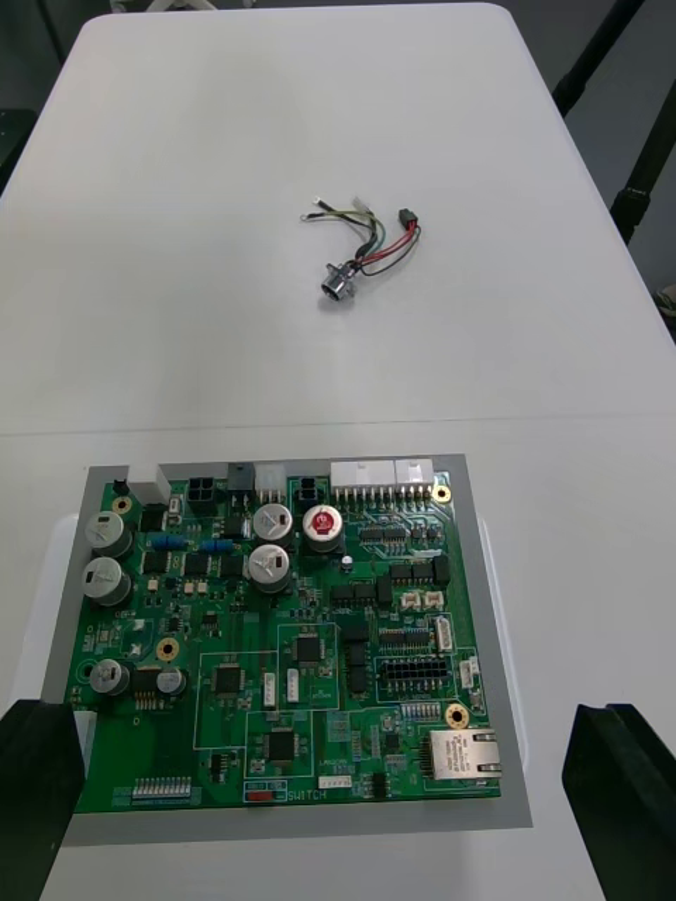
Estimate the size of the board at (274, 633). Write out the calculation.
True size ≈ 17.5 cm
Edges: (74, 641), (472, 627)
Size in pixels = √((472 - 74)² + (641 - 627)²) = 398 px
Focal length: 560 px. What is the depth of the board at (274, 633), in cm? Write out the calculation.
Distance = focal length × true size / size in pixels = 560 × 17.5 / 398 = 24.6 cm
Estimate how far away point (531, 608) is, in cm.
38.1
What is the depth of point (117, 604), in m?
0.249
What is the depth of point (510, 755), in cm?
21.6
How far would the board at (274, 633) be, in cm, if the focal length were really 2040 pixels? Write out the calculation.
Distance = focal length × true size / size in pixels = 2040 × 17.5 / 398 = 89.7 cm
